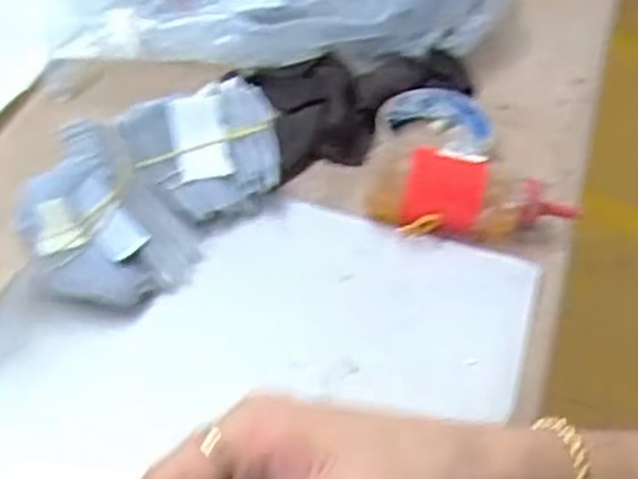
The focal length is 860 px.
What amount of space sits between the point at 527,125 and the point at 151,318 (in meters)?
0.345

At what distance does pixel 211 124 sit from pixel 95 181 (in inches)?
3.86

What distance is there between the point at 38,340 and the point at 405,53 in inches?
14.66

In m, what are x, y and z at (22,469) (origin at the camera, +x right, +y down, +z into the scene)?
(-0.169, 0.131, 0.482)

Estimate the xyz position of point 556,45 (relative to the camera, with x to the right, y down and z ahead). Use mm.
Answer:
(211, -173, 777)

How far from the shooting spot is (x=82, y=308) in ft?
1.599

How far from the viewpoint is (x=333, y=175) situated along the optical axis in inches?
23.99

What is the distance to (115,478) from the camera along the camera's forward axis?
1.642ft

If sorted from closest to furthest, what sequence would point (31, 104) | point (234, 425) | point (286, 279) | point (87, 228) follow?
point (234, 425) → point (87, 228) → point (286, 279) → point (31, 104)

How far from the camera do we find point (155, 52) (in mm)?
643

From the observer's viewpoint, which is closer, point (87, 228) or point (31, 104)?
point (87, 228)

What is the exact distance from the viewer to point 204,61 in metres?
0.662

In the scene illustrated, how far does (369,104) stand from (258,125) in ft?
0.323

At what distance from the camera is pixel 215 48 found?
65.4 centimetres

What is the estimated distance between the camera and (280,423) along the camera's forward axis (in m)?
0.271

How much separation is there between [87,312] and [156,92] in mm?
245

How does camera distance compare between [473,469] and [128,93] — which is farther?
[128,93]

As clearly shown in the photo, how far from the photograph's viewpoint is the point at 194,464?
10.15 inches

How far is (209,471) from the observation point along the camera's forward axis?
0.258 m

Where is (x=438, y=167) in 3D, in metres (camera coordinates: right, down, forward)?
(0.078, -0.047, 0.563)

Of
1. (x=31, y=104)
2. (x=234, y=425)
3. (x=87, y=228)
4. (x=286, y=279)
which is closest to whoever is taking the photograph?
(x=234, y=425)

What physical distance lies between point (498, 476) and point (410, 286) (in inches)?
10.56

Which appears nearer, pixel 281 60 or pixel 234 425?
pixel 234 425
